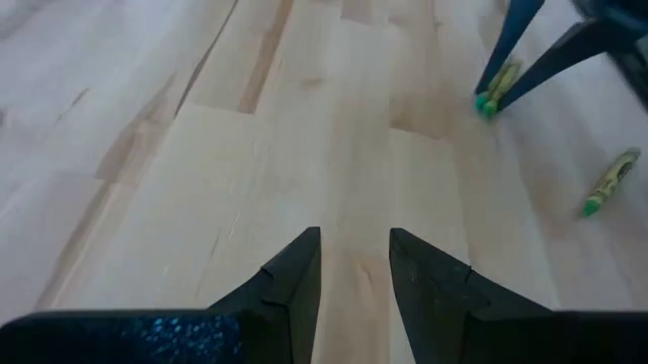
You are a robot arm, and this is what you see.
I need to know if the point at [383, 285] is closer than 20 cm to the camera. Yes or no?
Yes.
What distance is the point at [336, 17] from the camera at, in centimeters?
Approximately 28.7 cm.
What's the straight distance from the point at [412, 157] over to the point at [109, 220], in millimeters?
Approximately 170 mm.
